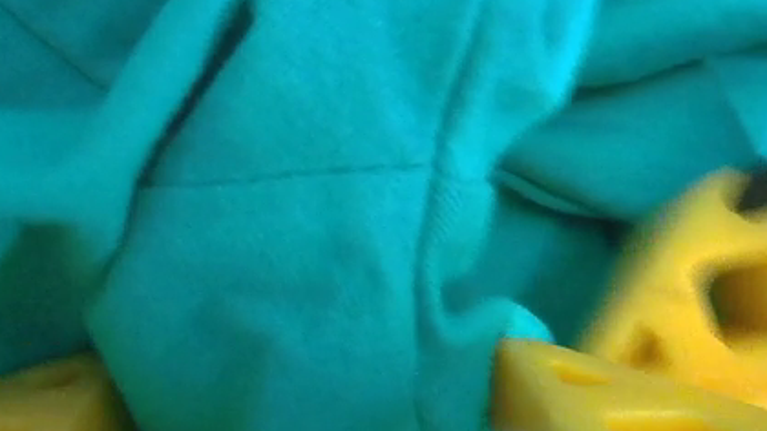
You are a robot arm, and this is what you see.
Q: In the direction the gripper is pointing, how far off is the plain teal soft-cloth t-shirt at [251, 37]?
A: About 8 mm along the axis.
